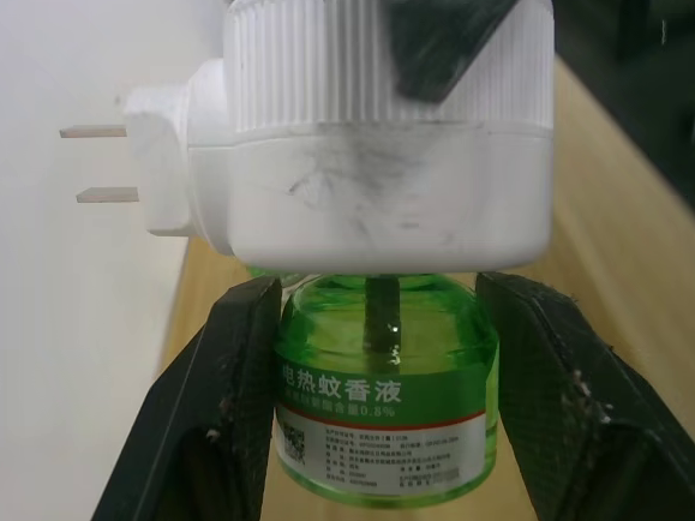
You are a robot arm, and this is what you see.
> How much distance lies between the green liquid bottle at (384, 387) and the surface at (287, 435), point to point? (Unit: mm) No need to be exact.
Close to 22 millimeters.
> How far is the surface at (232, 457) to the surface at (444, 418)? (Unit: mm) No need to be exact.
approx 33 millimeters
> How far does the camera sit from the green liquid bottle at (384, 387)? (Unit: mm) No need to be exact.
It's about 73 millimeters away.
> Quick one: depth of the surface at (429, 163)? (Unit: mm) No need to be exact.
It's 61 millimeters away.
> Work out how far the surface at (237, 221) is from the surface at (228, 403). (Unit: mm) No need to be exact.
Approximately 26 millimeters.
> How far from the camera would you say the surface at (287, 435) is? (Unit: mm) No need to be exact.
About 83 millimeters.
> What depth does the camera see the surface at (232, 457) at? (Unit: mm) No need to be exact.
60 millimeters from the camera.
